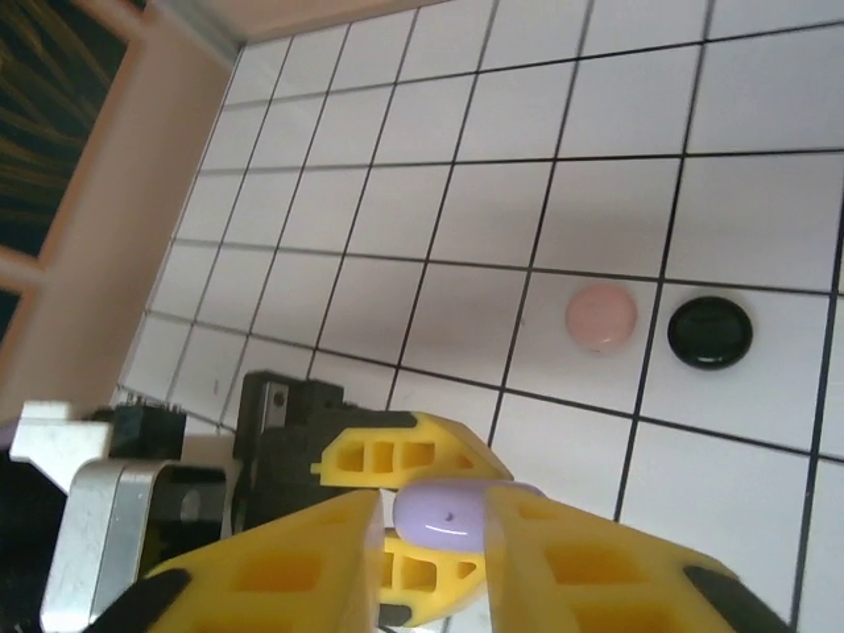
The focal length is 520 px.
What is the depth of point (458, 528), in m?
0.152
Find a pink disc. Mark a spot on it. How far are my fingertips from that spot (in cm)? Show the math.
Where the fingertips would meet: at (433, 514), depth ≈ 9.3 cm
Pink disc: at (602, 310), depth ≈ 36.8 cm
Ahead = object depth − fingertip depth = 36.8 − 9.3 = 27.5 cm
Right of the fingertips ≈ 12.6 cm
Down from the fingertips ≈ -4.2 cm
Distance = √(ahead² + right² + down²) = √(27.5² + 12.6² + (-4.2)²) = 30.5 cm
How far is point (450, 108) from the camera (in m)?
0.517
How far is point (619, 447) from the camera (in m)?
0.355
